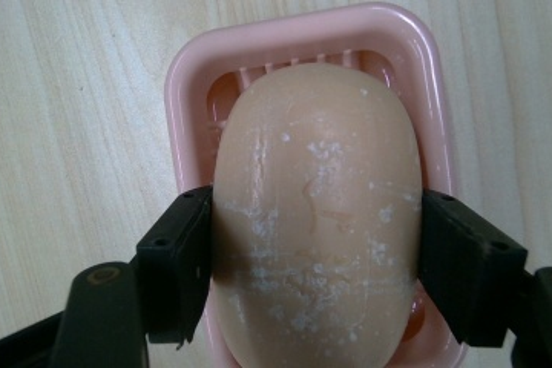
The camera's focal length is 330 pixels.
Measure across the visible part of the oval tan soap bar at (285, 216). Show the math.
Real size ≈ 5.0 cm
Endpoints: (213, 215), (418, 218)
Size in the image = sqrt((418 - 213)^2 + (218 - 215)^2) = 205 px
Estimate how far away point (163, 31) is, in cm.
13.4
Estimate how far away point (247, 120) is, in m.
0.078
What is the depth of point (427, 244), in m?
0.083
